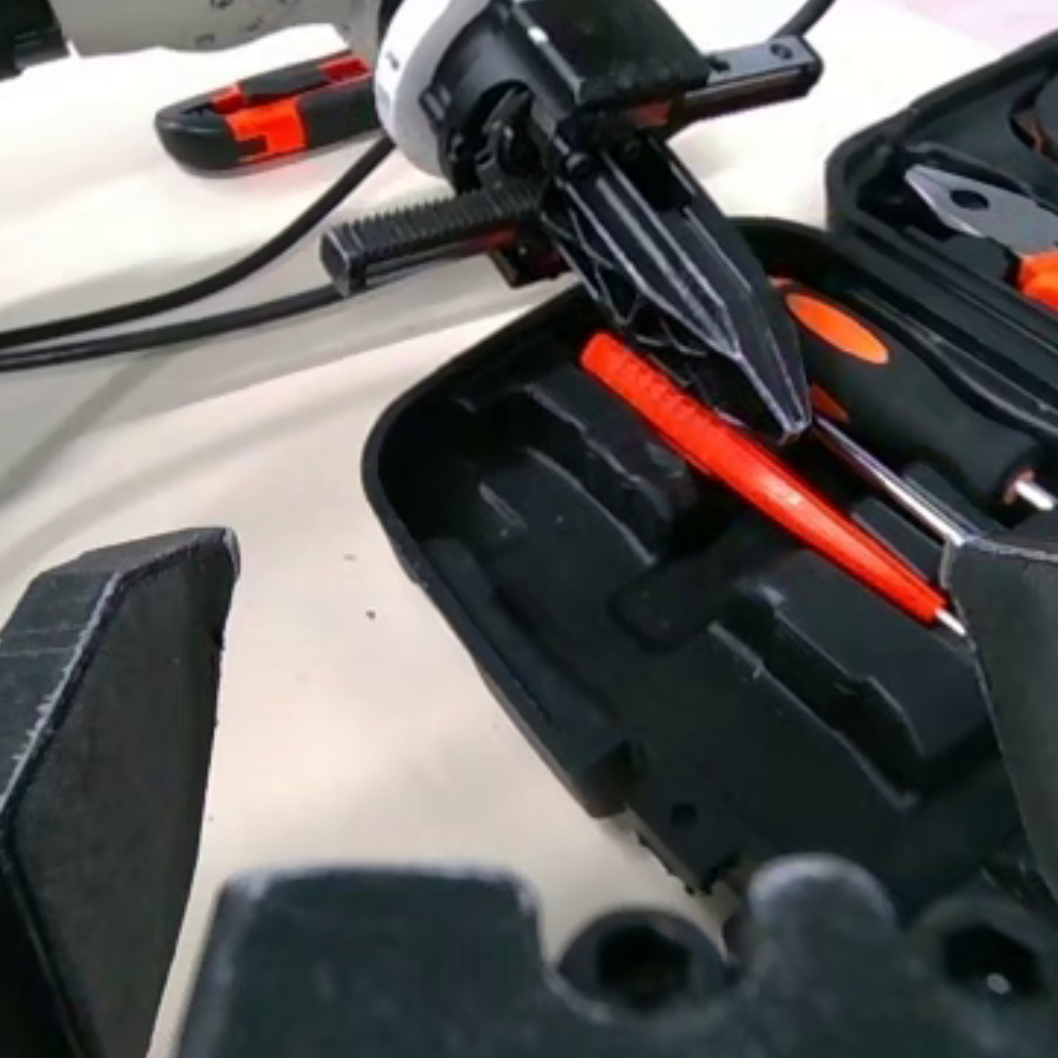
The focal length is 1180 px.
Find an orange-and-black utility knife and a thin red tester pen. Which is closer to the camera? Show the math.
Orange-and-black utility knife: pixel (259, 115), depth: about 38.4 cm
Thin red tester pen: pixel (722, 458), depth: about 25.3 cm
Depths: 25.3 < 38.4
Closer: thin red tester pen
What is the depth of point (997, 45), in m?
0.39
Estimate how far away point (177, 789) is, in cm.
8.4
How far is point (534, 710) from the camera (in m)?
0.22
